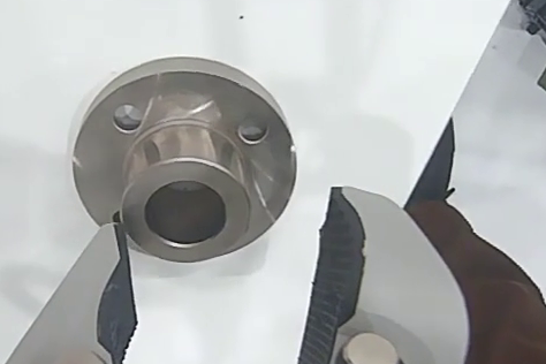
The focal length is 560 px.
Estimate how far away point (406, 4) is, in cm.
12.1
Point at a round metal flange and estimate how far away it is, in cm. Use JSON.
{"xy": [182, 146], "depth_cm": 12.3}
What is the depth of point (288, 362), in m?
0.200
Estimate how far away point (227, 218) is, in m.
0.130
